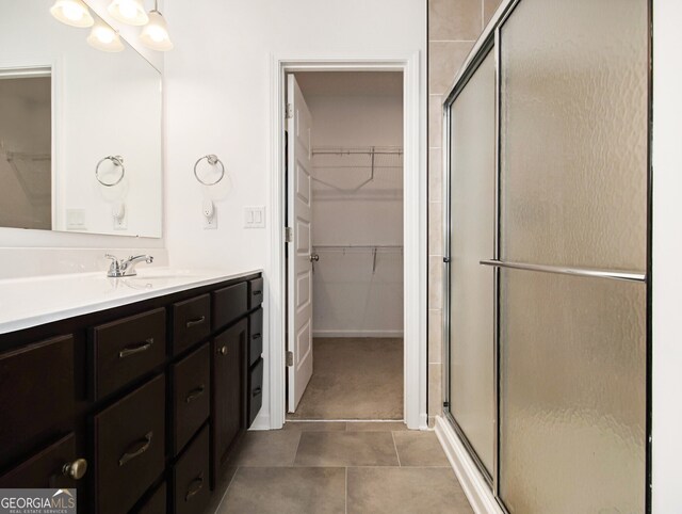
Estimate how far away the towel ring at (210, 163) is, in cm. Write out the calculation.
Endpoints: (192, 169), (225, 169)
Actual size ≈ 17.2 cm
Size in pixels = 225 - 192 = 33 px
Focal length ≈ 360 px
Distance from the camera = focal length × actual size / size in pixels = 360 × 17.2 / 33 = 187.6 cm
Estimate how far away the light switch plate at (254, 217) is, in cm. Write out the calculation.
Endpoints: (254, 206), (254, 228)
Actual size ≈ 11.6 cm
Size in pixels = 228 - 206 = 22 px
Distance from the camera = focal length × actual size / size in pixels = 360 × 11.6 / 22 = 189.8 cm
